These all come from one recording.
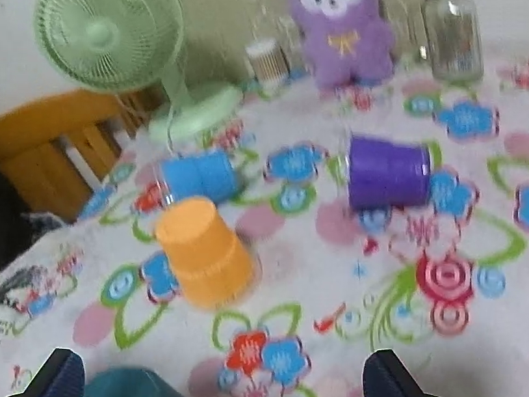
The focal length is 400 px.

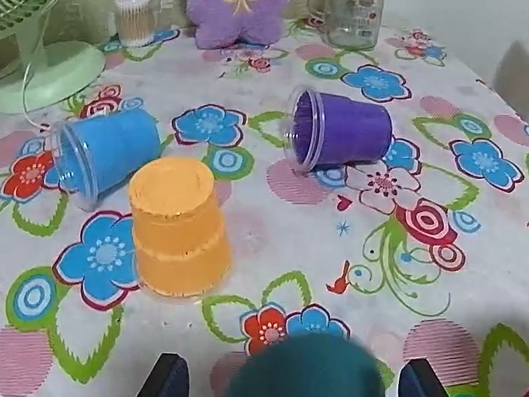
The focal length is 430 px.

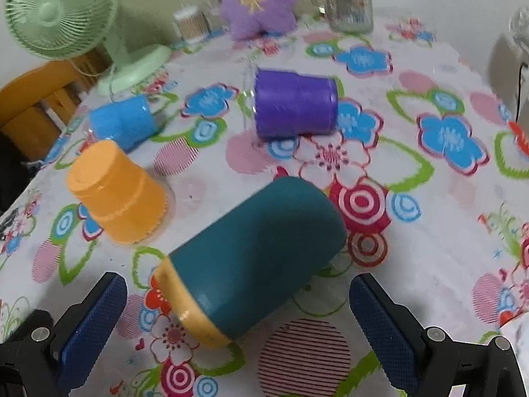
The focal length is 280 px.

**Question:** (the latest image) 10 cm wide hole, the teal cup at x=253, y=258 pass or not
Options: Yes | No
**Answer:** Yes

